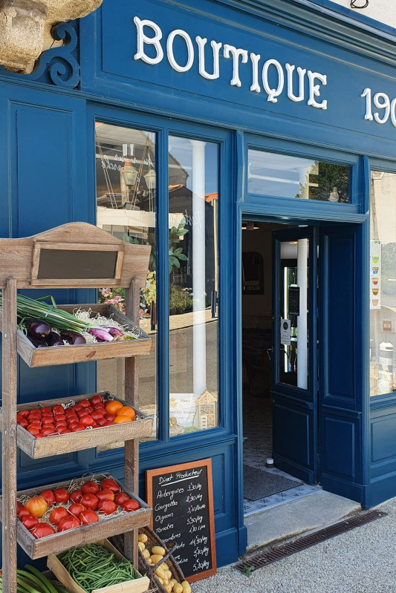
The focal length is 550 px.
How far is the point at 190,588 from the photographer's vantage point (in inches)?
139

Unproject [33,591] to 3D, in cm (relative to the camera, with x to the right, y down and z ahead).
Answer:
(-85, 153, 284)

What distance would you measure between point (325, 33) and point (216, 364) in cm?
312

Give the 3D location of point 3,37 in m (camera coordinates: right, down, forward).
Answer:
(-1.02, -1.35, 2.87)

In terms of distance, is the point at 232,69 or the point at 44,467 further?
the point at 232,69

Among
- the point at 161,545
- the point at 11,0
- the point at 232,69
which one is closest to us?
the point at 11,0

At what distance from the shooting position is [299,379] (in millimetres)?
5906

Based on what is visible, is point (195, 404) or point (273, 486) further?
point (273, 486)

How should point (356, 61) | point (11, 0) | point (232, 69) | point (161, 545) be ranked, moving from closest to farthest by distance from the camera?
point (11, 0) < point (161, 545) < point (232, 69) < point (356, 61)

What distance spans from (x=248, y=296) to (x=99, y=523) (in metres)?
8.67

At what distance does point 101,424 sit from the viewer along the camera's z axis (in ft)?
9.29

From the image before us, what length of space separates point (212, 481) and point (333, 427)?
6.30 ft

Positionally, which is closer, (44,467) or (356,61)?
(44,467)

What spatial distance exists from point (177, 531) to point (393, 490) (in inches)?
108

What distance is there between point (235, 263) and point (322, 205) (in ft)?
4.16

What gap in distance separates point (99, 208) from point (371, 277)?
10.3 feet

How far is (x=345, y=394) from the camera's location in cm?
551

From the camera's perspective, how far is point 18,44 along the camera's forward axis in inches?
114

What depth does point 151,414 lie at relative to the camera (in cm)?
404

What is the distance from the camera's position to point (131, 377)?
10.4 feet

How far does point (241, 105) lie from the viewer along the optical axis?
4375mm

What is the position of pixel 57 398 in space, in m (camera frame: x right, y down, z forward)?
(-0.81, 0.59, 3.16)

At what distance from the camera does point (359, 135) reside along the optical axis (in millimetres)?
5352
